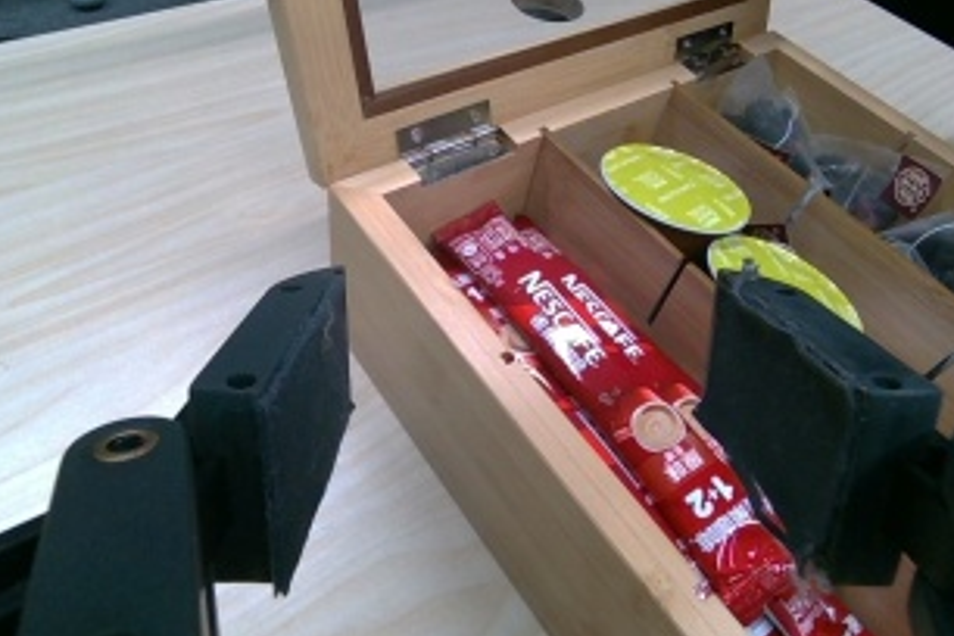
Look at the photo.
(1) Planning a pinch grasp on the hinge at (453, 141): how wide is it?
(A) 19 mm
(B) 34 mm
Solution: A
(2) Let me know the depth of the hinge at (453, 141).
(A) 379 mm
(B) 230 mm
Solution: B
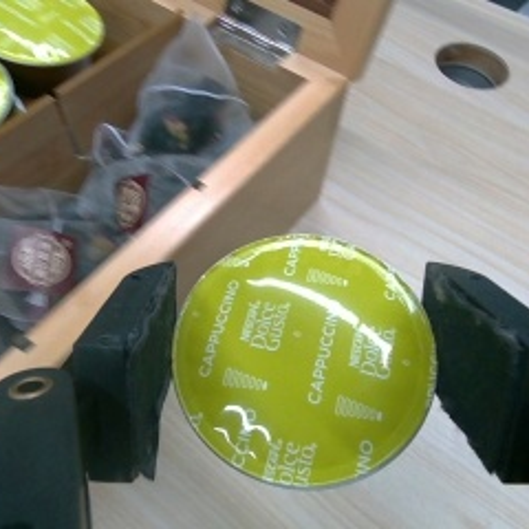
(3) Planning a pinch grasp on the lid at (305, 355): how wide is it?
(A) 43 mm
(B) 20 mm
Solution: A
(4) Let me know the depth of the small metal hinge at (252, 27).
(A) 99 mm
(B) 202 mm
Solution: B
